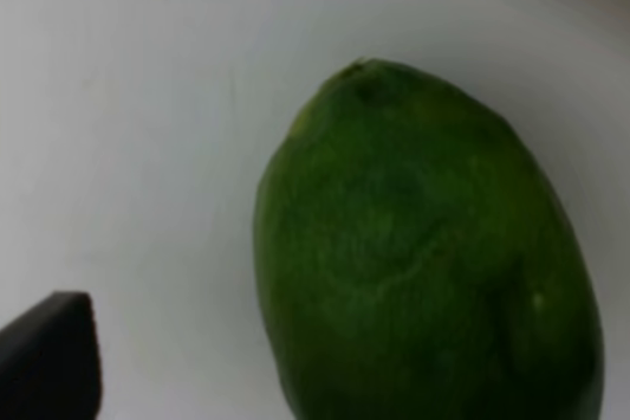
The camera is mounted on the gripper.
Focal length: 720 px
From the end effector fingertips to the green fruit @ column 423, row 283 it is 1.4 cm.
